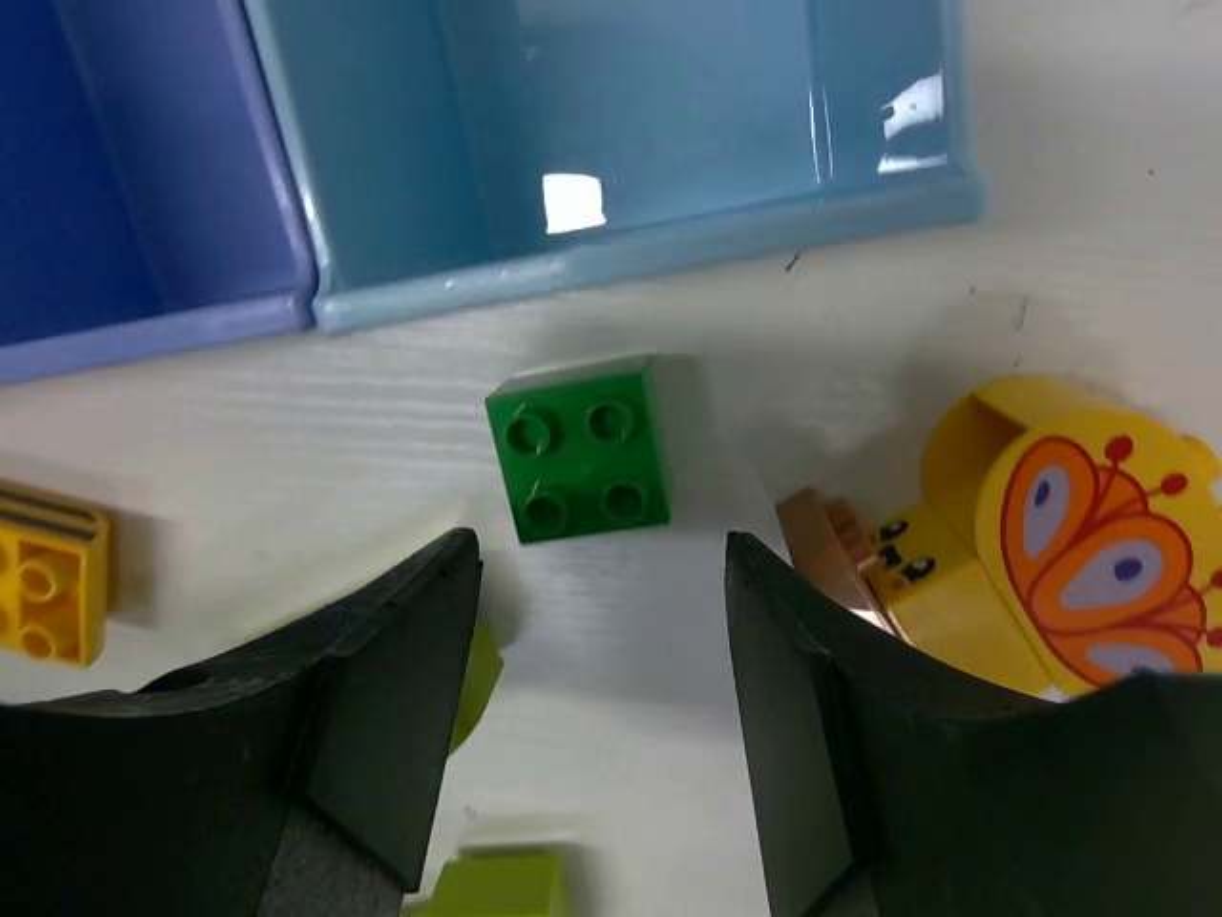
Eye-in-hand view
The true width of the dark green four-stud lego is 1.2 inches.
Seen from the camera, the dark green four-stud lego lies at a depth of 5.7 inches.
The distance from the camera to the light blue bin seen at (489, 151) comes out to 5.8 inches.
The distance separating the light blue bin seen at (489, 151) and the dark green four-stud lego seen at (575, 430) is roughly 2.3 inches.
